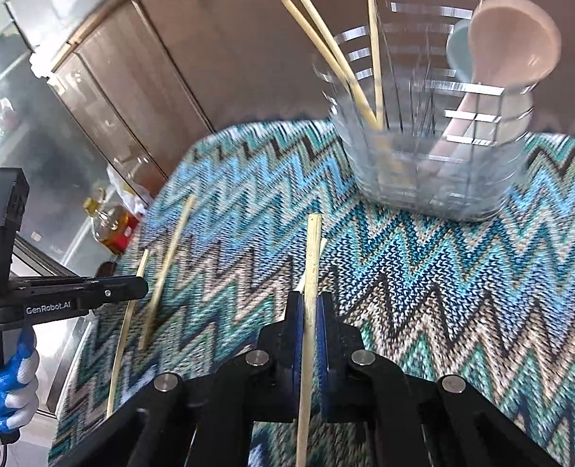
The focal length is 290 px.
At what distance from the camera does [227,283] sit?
10.20 inches

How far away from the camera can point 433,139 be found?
15.9 cm

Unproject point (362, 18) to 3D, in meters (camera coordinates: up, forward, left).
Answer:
(0.209, 0.222, -0.068)

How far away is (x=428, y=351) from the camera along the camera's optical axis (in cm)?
16.6

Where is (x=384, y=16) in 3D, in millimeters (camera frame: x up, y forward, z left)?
(206, 210, -88)

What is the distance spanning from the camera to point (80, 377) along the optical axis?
25.2cm

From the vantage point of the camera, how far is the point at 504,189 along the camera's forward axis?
0.163 metres

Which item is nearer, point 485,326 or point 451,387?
point 451,387

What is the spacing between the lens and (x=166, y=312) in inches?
10.43

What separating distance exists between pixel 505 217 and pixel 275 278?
0.659ft

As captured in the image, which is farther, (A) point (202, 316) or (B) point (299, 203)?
(B) point (299, 203)

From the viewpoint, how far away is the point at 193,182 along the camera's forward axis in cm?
36.5

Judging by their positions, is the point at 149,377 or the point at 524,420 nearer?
the point at 524,420

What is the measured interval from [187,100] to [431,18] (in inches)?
14.82

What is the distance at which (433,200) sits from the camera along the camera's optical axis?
7.87 inches

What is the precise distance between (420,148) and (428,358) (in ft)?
0.450

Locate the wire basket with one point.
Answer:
(436, 182)

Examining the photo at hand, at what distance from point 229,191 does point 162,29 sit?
26.0cm
